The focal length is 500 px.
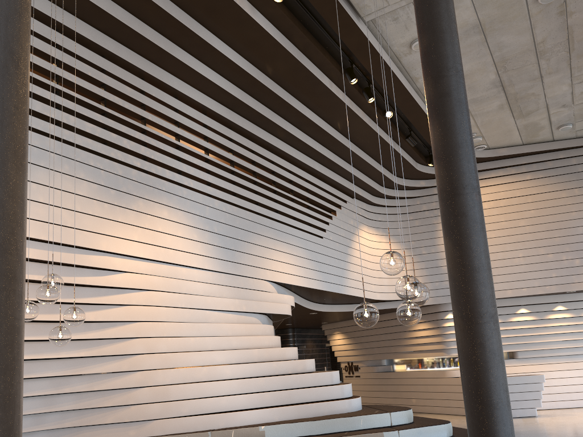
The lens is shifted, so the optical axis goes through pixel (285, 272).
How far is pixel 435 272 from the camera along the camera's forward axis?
1219cm

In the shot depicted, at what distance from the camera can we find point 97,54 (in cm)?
569

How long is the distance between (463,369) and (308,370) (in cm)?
274

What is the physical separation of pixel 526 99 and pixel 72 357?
8.97 metres

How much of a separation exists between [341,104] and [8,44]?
814 cm

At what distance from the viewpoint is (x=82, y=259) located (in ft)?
16.7

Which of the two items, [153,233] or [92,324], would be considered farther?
[153,233]

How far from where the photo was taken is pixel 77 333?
17.0ft

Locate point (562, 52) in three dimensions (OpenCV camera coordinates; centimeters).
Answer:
(442, -351, 800)

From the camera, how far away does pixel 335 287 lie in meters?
10.0

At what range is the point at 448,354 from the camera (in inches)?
494

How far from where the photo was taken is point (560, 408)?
12.2 metres

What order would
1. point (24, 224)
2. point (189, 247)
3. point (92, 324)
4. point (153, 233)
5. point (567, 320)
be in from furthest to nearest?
point (567, 320) > point (189, 247) > point (153, 233) > point (92, 324) > point (24, 224)

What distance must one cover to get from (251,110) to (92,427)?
497 cm

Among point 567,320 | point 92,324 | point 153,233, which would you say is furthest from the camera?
point 567,320

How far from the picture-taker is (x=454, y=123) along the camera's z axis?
15.1 feet

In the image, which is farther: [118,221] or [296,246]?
[296,246]

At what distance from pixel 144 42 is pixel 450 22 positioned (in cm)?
342

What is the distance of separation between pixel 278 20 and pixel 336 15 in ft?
2.46

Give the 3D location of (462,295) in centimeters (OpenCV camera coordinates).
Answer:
(154, 20, 439)

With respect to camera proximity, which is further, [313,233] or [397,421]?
[313,233]

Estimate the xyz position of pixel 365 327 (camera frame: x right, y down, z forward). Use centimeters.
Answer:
(52, 36, 328)

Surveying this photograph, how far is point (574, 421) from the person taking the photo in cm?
1018
